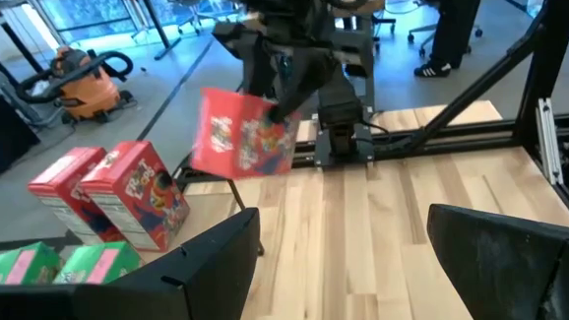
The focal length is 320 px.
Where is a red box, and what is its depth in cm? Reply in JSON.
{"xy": [129, 186], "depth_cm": 33.4}
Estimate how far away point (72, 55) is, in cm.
301.5
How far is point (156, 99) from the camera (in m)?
3.164
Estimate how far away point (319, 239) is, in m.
0.559
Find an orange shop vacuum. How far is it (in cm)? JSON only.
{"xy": [81, 90], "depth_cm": 292.4}
